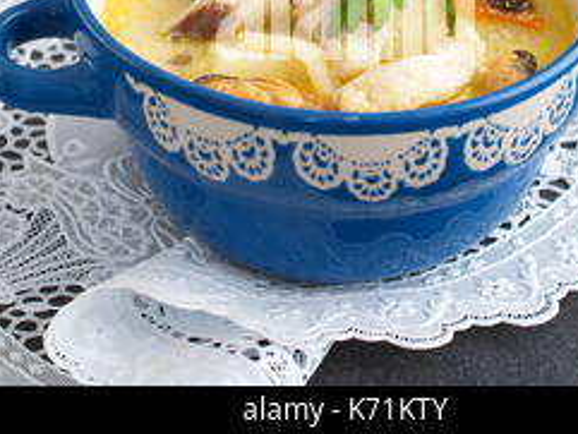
Operator: Give the true size of the fish fillet piece near <416, 77> along its longest axis. Use centimetres. Digits only.
Robot: 3.9
